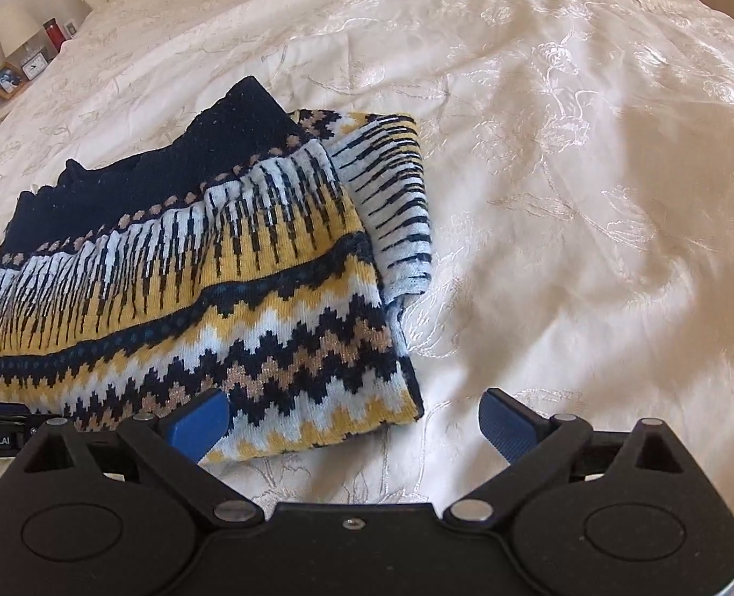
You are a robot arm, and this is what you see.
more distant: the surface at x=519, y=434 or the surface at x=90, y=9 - The surface at x=90, y=9.
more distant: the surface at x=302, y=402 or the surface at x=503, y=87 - The surface at x=503, y=87.
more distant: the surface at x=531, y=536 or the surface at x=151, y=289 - The surface at x=151, y=289.
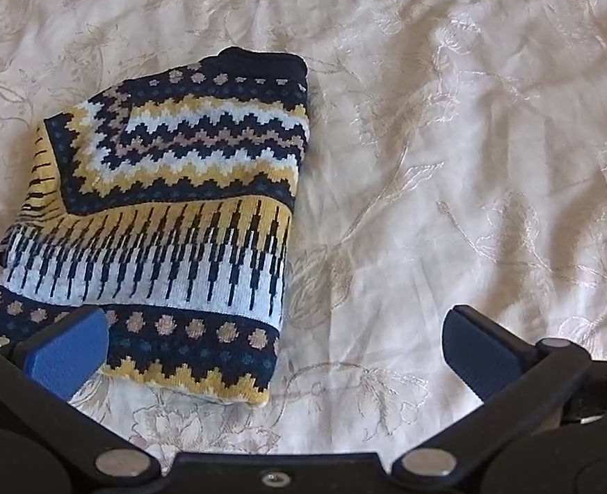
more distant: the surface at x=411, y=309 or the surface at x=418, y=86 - The surface at x=418, y=86.
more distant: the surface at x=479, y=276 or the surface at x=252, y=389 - The surface at x=479, y=276.
